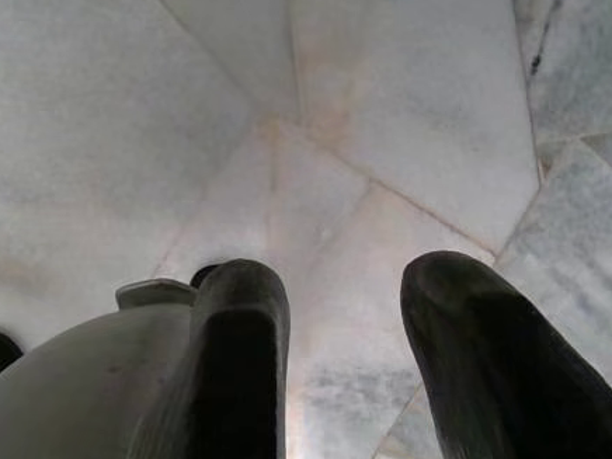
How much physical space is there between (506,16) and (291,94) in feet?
0.830

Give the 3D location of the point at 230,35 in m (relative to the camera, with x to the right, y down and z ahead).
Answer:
(-0.081, -0.207, 0.622)

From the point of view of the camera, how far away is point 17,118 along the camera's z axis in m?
0.602

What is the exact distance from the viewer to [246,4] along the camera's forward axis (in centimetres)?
62.4

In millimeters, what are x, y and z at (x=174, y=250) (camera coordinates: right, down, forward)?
(-142, 23, 609)

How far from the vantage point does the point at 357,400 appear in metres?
0.617

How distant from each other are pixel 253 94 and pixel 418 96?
0.179m

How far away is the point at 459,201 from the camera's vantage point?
63.5cm

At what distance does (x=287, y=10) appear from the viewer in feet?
2.061

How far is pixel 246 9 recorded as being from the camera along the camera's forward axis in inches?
24.57

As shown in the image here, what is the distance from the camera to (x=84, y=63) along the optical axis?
60.9cm

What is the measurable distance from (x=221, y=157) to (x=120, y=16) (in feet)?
0.606

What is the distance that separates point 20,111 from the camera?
0.603m

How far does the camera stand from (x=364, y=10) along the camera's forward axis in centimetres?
63.7

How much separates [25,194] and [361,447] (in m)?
0.455

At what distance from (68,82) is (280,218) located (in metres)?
0.269

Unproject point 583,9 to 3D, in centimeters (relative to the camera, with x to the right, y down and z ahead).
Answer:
(30.3, -24.1, 65.7)

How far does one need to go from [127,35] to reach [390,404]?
1.597 ft
